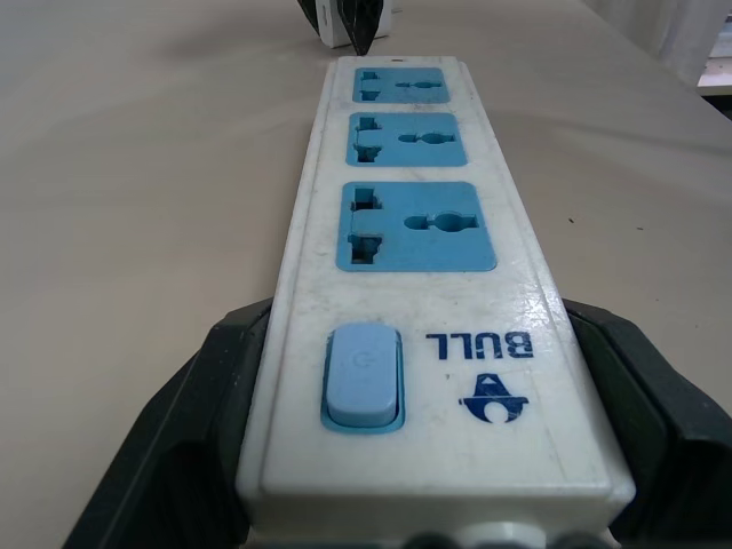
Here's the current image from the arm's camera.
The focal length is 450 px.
[request] What distance separates the point at (395, 455) from the point at (577, 488)?
A. 2.5 centimetres B. 0.6 centimetres C. 1.2 centimetres
[reply] A.
[request] What distance separates the point at (311, 482) from the point at (382, 477)? (in centimetres)
[reply] 1.0 centimetres
[request] What distance separates the point at (587, 130) from the point at (466, 525)?
A. 9.8 centimetres B. 18.6 centimetres C. 5.2 centimetres D. 35.3 centimetres
[reply] B.
[request] Is the point at (332, 121) in front of the point at (466, 525), as seen from the camera?
A. Yes B. No
[reply] B.
[request] I'm trying to figure out if the point at (587, 130) or the point at (395, 455) is closer to the camera. Which?
A. the point at (587, 130) B. the point at (395, 455)
[reply] B.
[request] What distance separates the point at (311, 482) from the camera?
A. 12.9 centimetres B. 6.1 centimetres C. 27.4 centimetres D. 2.9 centimetres
[reply] B.
[request] Could you estimate how far the point at (577, 488) is from the camera?
A. 26.6 centimetres B. 10.0 centimetres C. 6.1 centimetres D. 16.3 centimetres
[reply] C.
